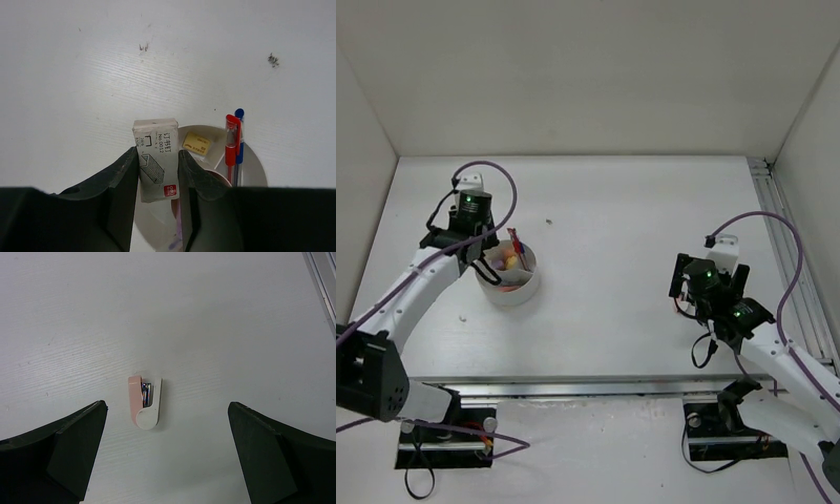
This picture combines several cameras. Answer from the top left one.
gripper aperture needed for the flat yellow block located at (196, 143)? Reply in plain English.
2.3 cm
Need to know the nearer one: the red pen located at (231, 144) or the flat yellow block located at (196, 143). Reply in plain English.
The red pen.
Could you work out the distance between the flat yellow block located at (196, 143) and the blue pen located at (240, 156)? Reply in plain English.
Roughly 8.1 cm in a straight line.
I want to know how far the staple box located at (155, 139) is from the red pen located at (231, 144). Reply in plain English.
About 8.8 cm, straight-line.
